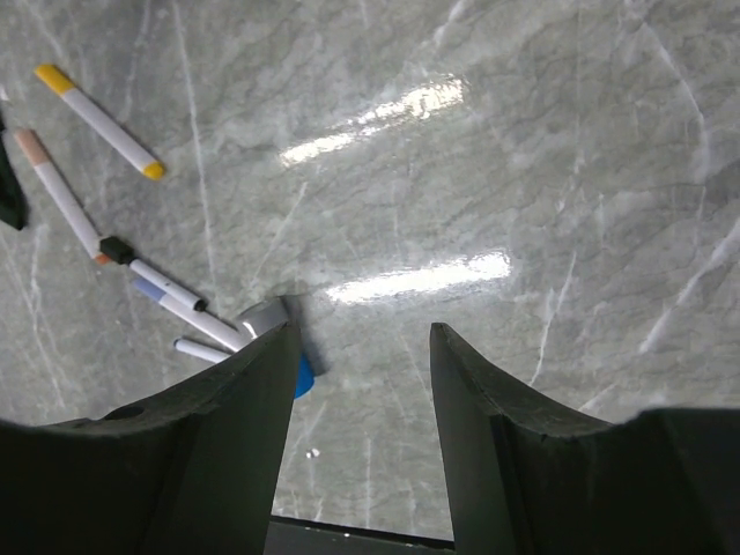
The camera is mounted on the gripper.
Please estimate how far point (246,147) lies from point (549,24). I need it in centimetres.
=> 17.8 centimetres
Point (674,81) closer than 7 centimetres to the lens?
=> no
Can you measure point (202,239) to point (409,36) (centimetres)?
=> 19.9 centimetres
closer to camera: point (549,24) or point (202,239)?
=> point (549,24)
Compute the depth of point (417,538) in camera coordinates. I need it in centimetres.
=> 33.5 centimetres
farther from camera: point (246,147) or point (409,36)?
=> point (246,147)
